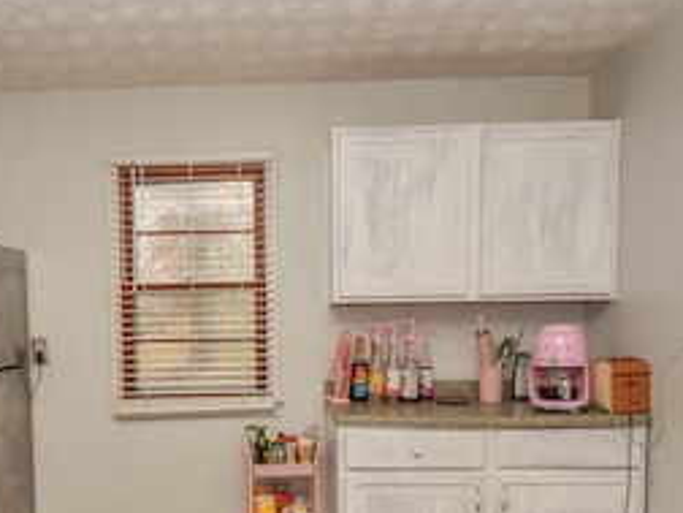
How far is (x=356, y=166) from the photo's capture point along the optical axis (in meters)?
3.45

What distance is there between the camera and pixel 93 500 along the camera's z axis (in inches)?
139

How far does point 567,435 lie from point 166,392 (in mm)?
1820

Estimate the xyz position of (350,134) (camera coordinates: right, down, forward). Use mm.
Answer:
(11, -507, 3455)

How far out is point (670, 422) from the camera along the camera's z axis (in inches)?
120

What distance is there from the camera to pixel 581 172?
3.54 metres

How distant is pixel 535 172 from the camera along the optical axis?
353 centimetres

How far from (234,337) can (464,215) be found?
120 centimetres

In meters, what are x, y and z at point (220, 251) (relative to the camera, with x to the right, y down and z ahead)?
(-0.61, -0.01, 3.70)

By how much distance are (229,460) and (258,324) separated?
0.69m

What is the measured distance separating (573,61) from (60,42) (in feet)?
7.39

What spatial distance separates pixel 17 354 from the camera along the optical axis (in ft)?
11.0

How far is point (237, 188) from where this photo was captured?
3.74m

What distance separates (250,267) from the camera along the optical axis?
3713 millimetres

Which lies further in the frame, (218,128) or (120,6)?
(218,128)

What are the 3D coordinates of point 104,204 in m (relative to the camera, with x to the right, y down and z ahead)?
(-1.18, -0.25, 3.65)

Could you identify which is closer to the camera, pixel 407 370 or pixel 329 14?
pixel 329 14

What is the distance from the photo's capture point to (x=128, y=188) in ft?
12.1

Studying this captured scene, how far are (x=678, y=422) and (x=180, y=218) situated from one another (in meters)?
2.30

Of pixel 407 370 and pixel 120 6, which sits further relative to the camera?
pixel 407 370

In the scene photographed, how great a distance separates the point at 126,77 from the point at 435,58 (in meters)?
1.39
